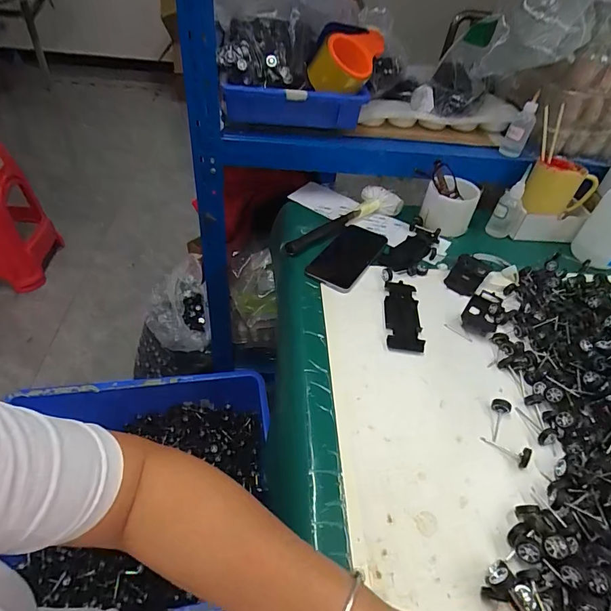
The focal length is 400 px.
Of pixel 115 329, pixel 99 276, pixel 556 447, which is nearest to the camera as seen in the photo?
pixel 556 447

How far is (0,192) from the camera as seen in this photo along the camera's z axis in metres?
1.51

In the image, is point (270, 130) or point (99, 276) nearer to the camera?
point (270, 130)

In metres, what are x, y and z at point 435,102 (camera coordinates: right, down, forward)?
(0.252, -0.392, 0.769)

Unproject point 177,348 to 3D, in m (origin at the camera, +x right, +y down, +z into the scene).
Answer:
(-0.372, 0.125, 1.157)

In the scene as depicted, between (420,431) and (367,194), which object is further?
(367,194)

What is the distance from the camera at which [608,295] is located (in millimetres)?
595

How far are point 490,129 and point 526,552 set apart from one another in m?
0.71

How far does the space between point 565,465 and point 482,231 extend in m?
0.46

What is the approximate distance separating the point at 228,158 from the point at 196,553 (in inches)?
23.06

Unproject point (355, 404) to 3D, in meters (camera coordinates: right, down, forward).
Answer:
(0.056, 0.109, 0.440)

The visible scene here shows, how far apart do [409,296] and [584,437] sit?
26.1 centimetres

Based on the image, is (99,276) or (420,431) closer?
(420,431)

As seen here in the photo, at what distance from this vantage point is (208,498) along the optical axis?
286 mm

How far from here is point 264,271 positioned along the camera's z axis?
87.7cm

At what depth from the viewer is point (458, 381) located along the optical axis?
1.569 ft

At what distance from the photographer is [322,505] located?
363 mm

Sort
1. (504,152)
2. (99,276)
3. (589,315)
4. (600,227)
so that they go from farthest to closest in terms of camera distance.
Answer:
(99,276) → (504,152) → (600,227) → (589,315)

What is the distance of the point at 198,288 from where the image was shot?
1294mm

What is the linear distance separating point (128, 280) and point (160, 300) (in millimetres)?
504

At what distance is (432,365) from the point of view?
0.49 meters

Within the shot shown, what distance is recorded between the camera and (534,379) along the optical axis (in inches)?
18.98

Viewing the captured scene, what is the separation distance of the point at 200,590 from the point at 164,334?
3.144 feet
